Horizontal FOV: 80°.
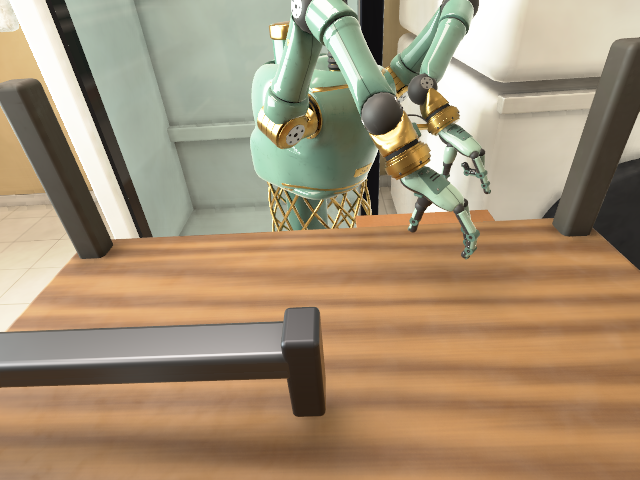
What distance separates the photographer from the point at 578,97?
902 millimetres

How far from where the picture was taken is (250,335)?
365 mm

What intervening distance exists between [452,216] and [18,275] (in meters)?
2.395

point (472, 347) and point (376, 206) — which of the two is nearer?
point (472, 347)

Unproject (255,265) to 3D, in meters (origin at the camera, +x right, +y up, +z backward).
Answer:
(-0.114, -0.045, -0.670)

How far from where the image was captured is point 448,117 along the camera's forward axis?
700 mm

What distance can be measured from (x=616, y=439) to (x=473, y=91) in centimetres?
90.4

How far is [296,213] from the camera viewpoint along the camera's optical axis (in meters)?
1.007

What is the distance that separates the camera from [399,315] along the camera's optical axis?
0.550m

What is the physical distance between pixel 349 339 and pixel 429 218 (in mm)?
376

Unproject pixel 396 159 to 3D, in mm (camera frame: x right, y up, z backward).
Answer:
(102, 107, -507)

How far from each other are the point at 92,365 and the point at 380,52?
1303 millimetres

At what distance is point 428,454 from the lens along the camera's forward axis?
389mm

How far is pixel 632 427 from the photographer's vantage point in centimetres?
39.8

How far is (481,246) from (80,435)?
64.4 cm

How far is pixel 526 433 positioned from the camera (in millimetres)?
400

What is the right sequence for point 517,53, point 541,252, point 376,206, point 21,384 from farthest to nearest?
1. point 376,206
2. point 517,53
3. point 541,252
4. point 21,384

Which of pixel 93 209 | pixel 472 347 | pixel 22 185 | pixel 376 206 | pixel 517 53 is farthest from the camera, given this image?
pixel 22 185

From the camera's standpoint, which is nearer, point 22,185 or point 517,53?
point 517,53

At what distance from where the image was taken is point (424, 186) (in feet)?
1.687

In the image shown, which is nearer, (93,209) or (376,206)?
(93,209)

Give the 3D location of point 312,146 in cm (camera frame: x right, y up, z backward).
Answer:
(-1.6, 20.5, -83.1)

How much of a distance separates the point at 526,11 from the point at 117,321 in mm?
1001
